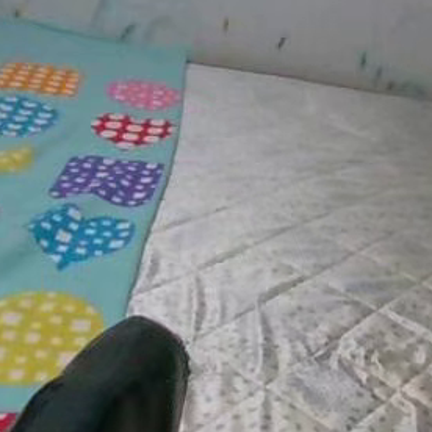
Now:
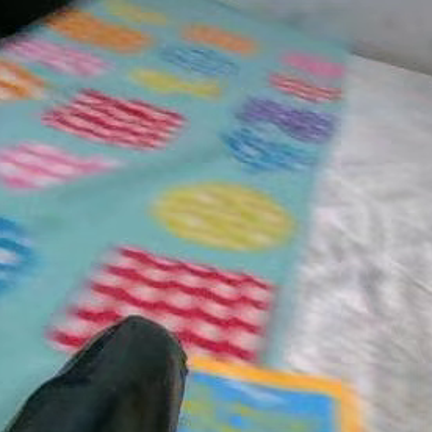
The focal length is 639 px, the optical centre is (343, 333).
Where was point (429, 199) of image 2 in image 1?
[259, 254]
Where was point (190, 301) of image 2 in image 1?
out of view
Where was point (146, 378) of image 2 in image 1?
on the gripper
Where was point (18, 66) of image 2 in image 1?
out of view
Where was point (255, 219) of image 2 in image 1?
[64, 332]
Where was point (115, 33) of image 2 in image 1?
out of view
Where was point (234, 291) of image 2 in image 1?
out of view
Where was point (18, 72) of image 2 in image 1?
out of view
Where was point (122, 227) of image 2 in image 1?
out of view
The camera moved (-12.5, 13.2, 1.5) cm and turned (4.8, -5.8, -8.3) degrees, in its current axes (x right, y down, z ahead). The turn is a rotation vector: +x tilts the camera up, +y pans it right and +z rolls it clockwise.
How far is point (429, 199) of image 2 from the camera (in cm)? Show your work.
Match in image 1: (259, 254)
Lens distortion: small
Corrected for the turn = (259, 254) rotated by (-4.8, 5.8, 8.3) degrees = (333, 302)
Disparity in y = 302 − 199 = 103 px
Pixels from centre = 302 − 333 = -31 px
Depth = (focal length × move down − pixels from centre × move ahead) / disparity = (639 × 13.2 − (-31) × 1.5) / 103 = (8434.8 − (-46.5)) / 103 = 8481.3 / 103 = 82.3 cm
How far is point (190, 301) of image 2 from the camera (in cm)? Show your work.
Match in image 1: out of view, so can't triangulate
Depth by eye ≈ 50.2 cm
